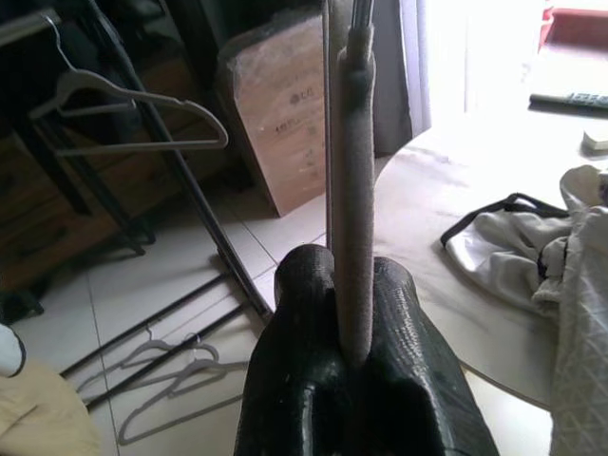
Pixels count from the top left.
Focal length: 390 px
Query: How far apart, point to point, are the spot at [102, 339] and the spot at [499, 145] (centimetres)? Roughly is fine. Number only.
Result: 107
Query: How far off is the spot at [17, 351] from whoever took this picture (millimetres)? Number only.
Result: 638
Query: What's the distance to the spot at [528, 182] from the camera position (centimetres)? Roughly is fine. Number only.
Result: 51
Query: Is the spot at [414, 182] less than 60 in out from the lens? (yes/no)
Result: Yes.
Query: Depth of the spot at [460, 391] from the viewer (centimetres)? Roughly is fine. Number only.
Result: 6
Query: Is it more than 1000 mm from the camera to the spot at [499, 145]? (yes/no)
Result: No.
